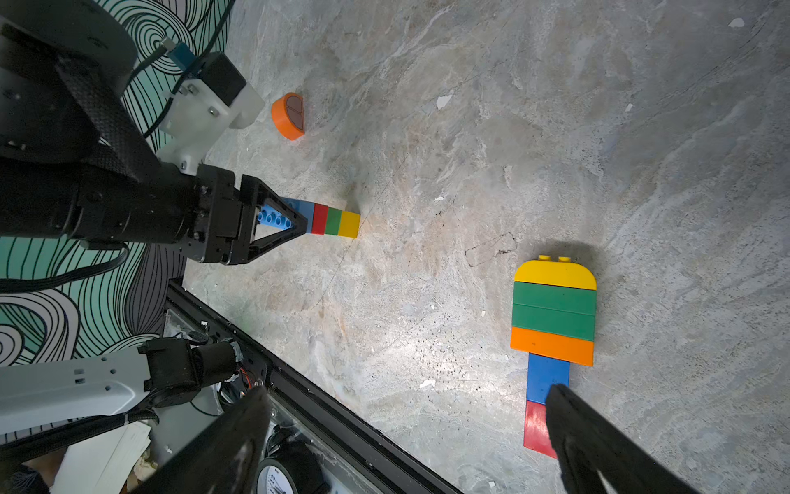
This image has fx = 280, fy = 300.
Not the length, the width: how wide is the orange dome brick? I need it in centimetres. No need to be exact. Spell it out.
Five centimetres

What is the Euclidean distance between the upright tower near (337, 222) and the orange dome brick near (289, 115)? I need it in centimetres. No need to be exact. Spell it out.
Twenty-one centimetres

